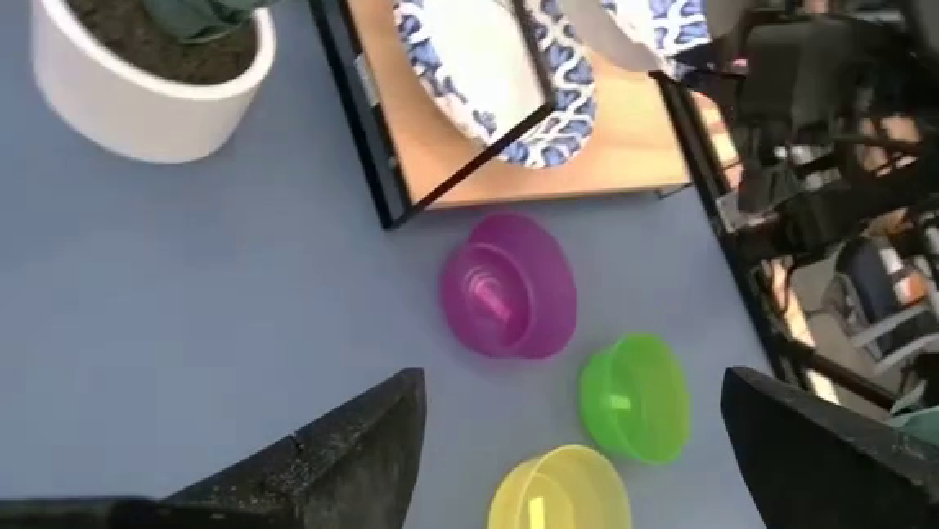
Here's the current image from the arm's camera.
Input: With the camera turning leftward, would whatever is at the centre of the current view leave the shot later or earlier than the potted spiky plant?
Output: earlier
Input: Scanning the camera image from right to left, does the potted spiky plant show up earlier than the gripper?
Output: no
